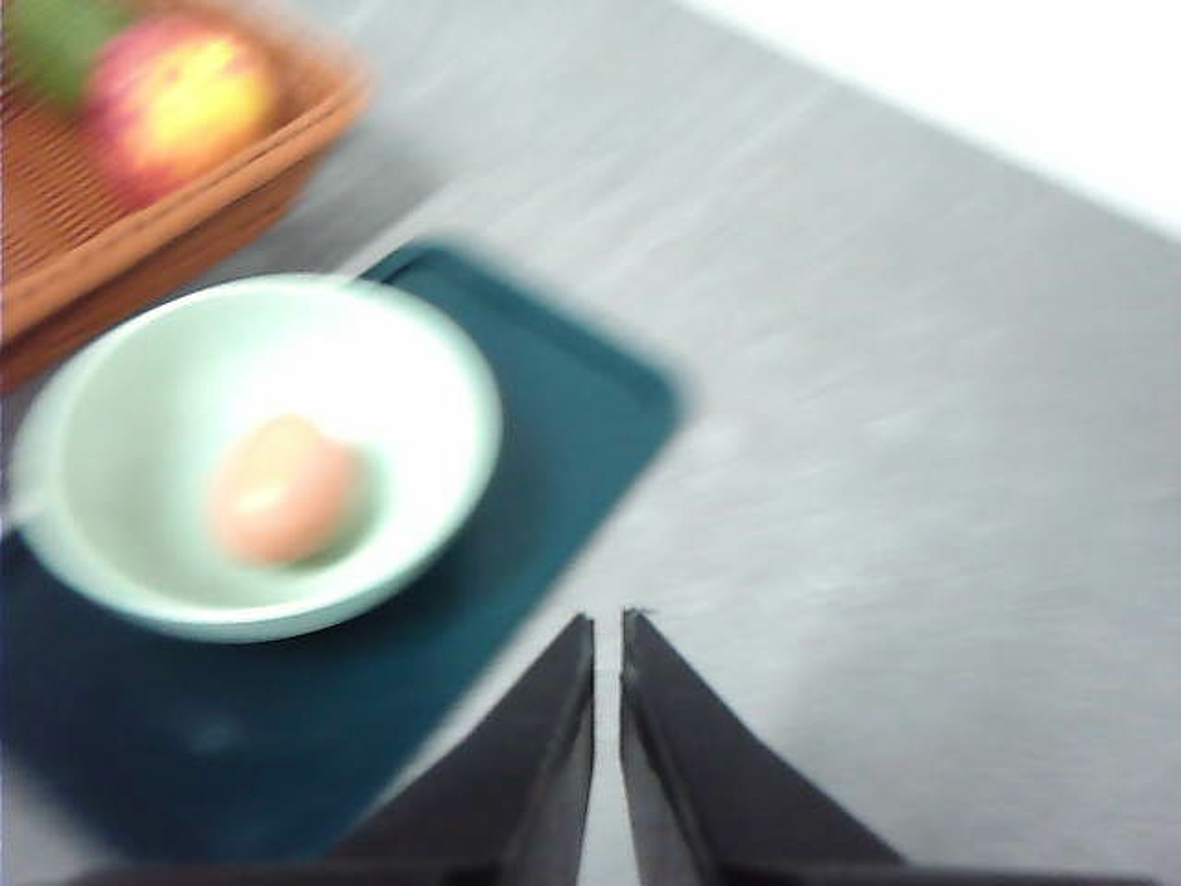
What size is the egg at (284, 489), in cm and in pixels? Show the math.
Real size ≈ 4.9 cm
Edges: (239, 558), (323, 432)
Apparent size = √((323 - 239)² + (558 - 432)²) = 151 px
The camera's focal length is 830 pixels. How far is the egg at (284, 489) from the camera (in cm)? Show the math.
Distance = focal length · real size / apparent size = 830 · 4.9 / 151 = 26.9 cm
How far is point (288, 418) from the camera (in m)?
0.30
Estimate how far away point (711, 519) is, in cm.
34.7
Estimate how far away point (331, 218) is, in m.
0.41
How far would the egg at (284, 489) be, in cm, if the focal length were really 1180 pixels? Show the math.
Distance = focal length · real size / apparent size = 1180 · 4.9 / 151 = 38.3 cm
